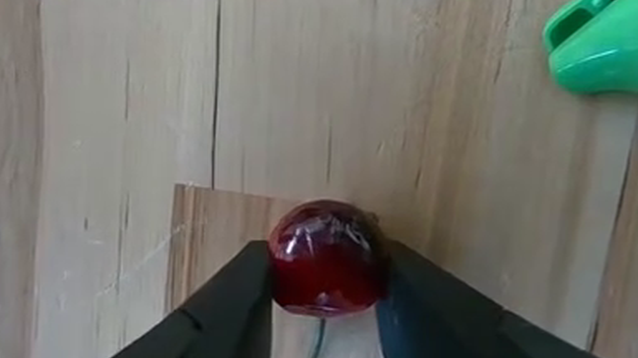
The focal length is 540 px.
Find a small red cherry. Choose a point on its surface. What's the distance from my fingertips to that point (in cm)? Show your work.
Where the fingertips would meet: at (333, 270), depth ≈ 11.0 cm
Small red cherry: at (330, 262), depth ≈ 9.1 cm
Ahead = object depth - fingertip depth = 9.1 - 11.0 = -1.9 cm
Right of the fingertips ≈ -0.2 cm
Down from the fingertips ≈ -0.4 cm
Total distance = √(ahead² + right² + down²) = √((-1.9)² + (-0.2)² + (-0.4)²) = 2.0 cm
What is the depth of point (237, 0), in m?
0.111
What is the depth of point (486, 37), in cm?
10.5
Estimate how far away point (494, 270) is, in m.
0.112
